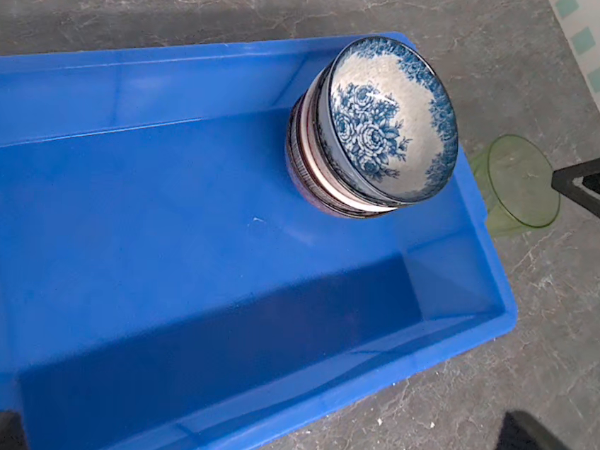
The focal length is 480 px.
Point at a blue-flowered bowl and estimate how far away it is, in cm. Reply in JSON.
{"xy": [388, 119], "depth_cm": 39.4}
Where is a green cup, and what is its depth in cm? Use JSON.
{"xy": [511, 169], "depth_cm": 42.3}
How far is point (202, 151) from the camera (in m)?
0.416
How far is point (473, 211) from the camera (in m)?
0.382
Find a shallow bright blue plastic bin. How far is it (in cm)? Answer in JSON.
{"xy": [161, 307], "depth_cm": 36.2}
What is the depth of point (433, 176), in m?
0.357
